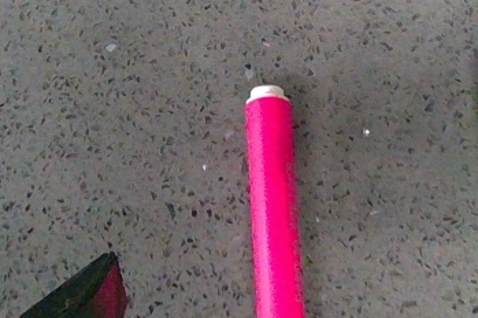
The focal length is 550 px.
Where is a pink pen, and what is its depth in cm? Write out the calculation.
Position in the image: (274, 237)
Edge pixels: (255, 280), (300, 277)
Span in pixels = √((300 − 255)² + (280 − 277)²) = 45 px
Actual span ≈ 1.4 cm
Depth = focal length × actual span / span in pixels = 550 × 1.4 / 45 = 17.1 cm
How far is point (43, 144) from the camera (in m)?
0.198
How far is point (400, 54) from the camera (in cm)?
20.0
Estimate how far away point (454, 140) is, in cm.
19.2
